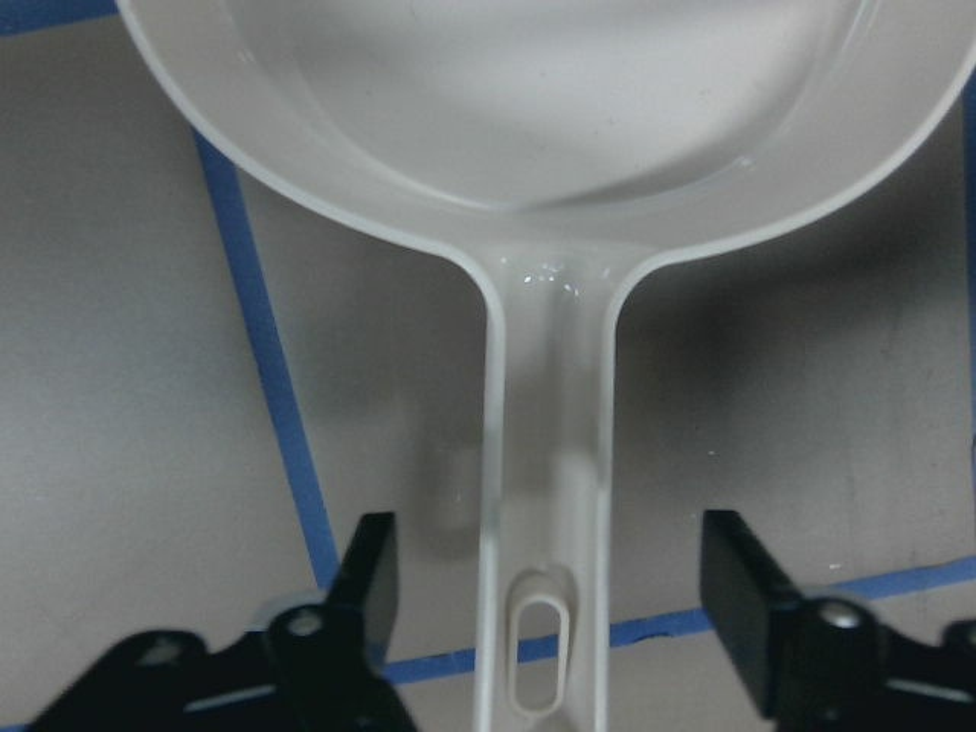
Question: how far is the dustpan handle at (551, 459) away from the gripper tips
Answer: roughly 2.2 cm

